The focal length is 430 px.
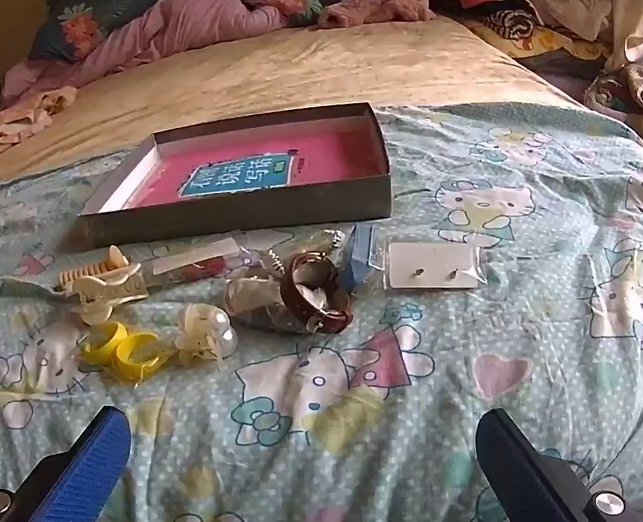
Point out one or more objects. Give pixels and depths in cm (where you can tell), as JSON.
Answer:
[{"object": "shallow dark box", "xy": [238, 217], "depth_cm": 36.9}, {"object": "pink book", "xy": [260, 165], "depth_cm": 47.2}, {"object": "brown watch", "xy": [314, 291]}, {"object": "earring card", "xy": [435, 263], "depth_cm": 30.3}, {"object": "cat-print quilt", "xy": [549, 339], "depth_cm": 24.1}]

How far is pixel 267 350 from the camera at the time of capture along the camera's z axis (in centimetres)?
27.7

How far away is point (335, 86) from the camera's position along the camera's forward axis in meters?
0.745

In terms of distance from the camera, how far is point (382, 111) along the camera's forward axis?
584mm

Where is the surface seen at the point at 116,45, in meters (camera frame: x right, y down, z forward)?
(-0.769, -0.848, 1.348)

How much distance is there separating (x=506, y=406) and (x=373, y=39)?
1.156 metres

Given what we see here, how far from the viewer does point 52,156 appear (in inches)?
27.28

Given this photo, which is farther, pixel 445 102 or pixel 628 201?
pixel 445 102

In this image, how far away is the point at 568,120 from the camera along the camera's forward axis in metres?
0.503

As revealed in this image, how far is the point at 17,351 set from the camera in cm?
28.6

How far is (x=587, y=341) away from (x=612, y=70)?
1645mm

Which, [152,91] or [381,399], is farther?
[152,91]

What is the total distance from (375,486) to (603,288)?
22.1cm

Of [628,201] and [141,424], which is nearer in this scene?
[141,424]

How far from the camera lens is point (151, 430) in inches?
9.00

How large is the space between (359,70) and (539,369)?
774 millimetres

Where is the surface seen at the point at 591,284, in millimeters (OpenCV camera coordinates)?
(202, 13, 272)

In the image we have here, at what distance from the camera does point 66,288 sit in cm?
30.8
